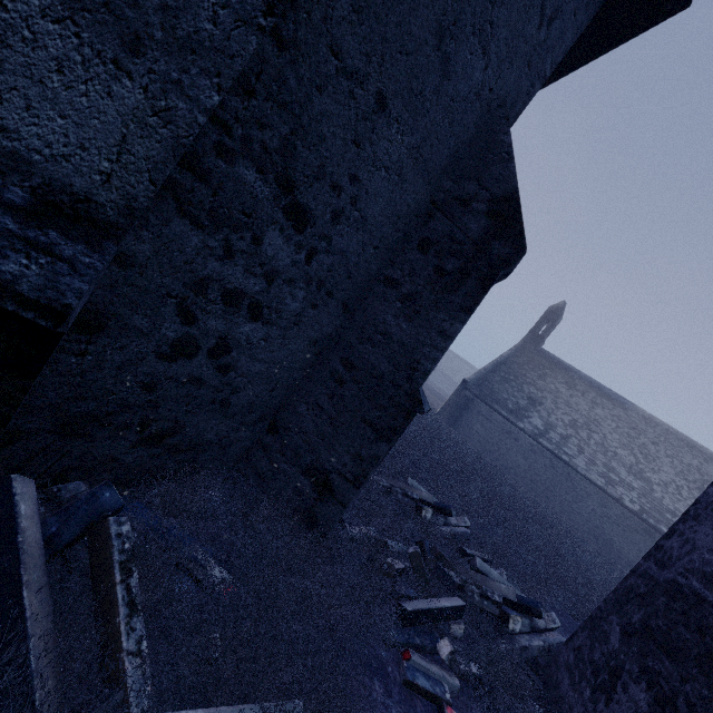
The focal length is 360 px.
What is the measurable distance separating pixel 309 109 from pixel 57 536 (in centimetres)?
306

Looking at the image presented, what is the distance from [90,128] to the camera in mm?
918

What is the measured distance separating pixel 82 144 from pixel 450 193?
337 centimetres

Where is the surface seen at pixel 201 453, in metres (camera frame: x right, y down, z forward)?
(-1.52, 0.96, 3.50)

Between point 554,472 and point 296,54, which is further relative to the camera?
point 554,472

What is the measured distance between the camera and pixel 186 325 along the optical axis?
2531 millimetres

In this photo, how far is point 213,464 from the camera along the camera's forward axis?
12.3 feet

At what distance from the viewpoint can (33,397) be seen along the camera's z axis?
209 centimetres

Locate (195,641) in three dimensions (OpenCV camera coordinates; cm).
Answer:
(-105, 186, 233)

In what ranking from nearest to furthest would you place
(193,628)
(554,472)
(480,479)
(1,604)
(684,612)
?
(1,604) → (193,628) → (684,612) → (480,479) → (554,472)

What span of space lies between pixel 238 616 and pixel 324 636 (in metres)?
0.80

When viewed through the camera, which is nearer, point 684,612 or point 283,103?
point 283,103

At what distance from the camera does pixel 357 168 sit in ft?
9.11

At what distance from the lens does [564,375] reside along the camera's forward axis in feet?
88.3

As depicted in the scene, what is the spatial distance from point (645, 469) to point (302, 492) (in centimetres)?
2586

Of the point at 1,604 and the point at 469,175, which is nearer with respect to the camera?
the point at 1,604

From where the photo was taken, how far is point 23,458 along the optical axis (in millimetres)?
2268

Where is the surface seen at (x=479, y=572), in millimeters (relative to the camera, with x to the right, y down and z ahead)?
(2007, 3515, 5812)

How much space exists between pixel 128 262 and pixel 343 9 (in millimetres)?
1893

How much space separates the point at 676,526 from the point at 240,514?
17.9 feet

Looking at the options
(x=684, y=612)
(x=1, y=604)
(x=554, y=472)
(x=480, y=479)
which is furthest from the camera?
(x=554, y=472)

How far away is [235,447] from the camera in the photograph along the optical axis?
385cm

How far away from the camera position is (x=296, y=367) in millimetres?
3768
